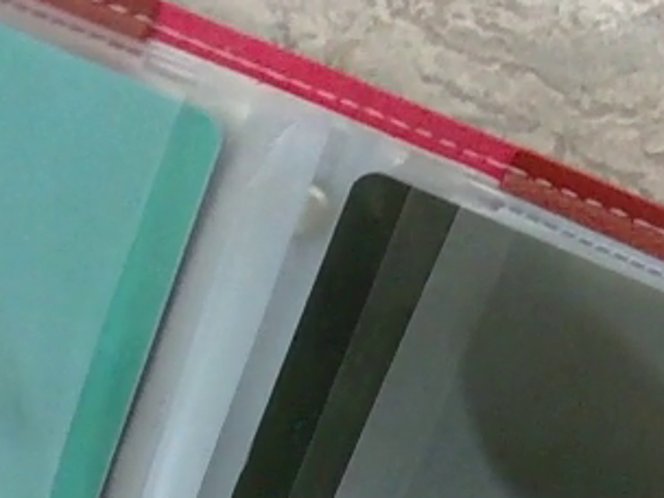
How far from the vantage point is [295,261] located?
99 millimetres

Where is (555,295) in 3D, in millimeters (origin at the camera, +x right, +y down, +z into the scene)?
(25, 5, 92)

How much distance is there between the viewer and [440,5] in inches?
3.91

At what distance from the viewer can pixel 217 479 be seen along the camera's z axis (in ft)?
0.337

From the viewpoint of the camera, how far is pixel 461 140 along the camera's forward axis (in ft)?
0.320

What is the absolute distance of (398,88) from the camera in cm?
10.1

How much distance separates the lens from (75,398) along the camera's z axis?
0.103 metres

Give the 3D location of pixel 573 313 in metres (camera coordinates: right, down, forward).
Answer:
(0.027, 0.007, 0.092)

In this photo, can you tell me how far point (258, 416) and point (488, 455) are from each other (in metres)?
0.027

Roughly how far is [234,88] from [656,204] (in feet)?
0.164

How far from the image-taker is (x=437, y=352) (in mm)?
95

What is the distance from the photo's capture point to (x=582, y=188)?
0.094 m

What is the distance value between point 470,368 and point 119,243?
0.136 ft

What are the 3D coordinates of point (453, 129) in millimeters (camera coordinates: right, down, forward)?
(14, -14, 98)

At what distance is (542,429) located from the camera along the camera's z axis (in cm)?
9.4
